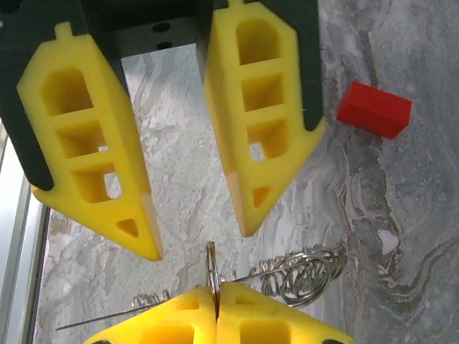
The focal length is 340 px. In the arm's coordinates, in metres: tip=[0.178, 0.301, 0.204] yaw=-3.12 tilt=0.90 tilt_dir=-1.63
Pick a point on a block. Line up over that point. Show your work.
Block: pixel (373, 109)
Going straight down, the gripper lands at: (191, 327)
Error right in the picture: about 0.167 m
Error up in the picture: about 0.184 m
Picture right, in the arm's axes = (cos(yaw), sin(yaw)) = (cos(-3.12), sin(-3.12)) = (-1.000, -0.022)
Picture up, in the arm's axes = (-sin(yaw), cos(yaw)) = (0.022, -1.000)
Move = error right * picture right + error up * picture up = 0.167 * (-1.000, -0.022) + 0.184 * (0.022, -1.000) = (-0.163, -0.188) m
Goal = tip + move = (0.178, 0.301) + (-0.163, -0.188) = (0.015, 0.113) m
Length of the move = sqrt((-0.163)^2 + (-0.188)^2) = 0.249 m
Lined up before the move (within 0.02 m)? 0.249 >= 0.02, so no
